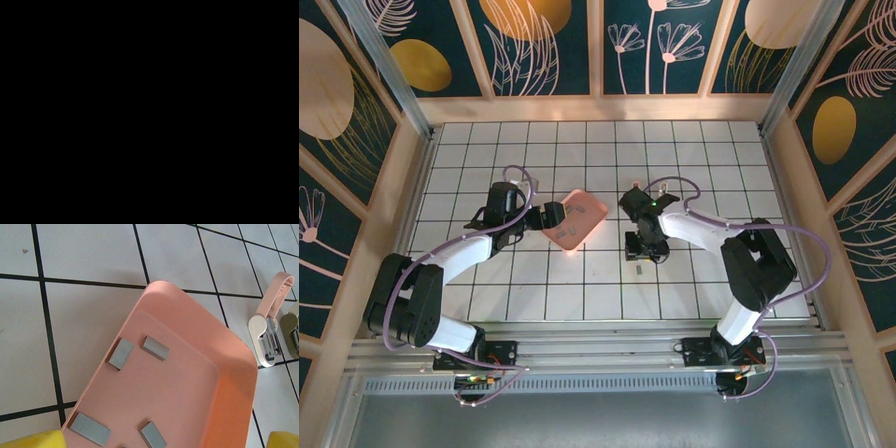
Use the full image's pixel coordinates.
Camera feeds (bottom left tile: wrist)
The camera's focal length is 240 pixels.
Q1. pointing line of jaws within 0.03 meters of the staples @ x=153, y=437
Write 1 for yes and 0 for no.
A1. 0

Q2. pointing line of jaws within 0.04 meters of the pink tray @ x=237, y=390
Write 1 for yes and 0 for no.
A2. 0

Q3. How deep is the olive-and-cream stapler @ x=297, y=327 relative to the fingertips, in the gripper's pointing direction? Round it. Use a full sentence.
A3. Along the tool axis, the olive-and-cream stapler @ x=297, y=327 sits beyond the tool tip by 0.26 meters.

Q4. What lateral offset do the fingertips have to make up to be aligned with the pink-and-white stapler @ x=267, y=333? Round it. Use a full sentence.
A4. Seen from the wrist camera, the pink-and-white stapler @ x=267, y=333 is offset from the fingertips by 0.13 meters right.

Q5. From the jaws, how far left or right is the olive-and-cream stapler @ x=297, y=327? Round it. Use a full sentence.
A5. Measured sideways from the fingers, the position of the olive-and-cream stapler @ x=297, y=327 is 0.19 meters right.

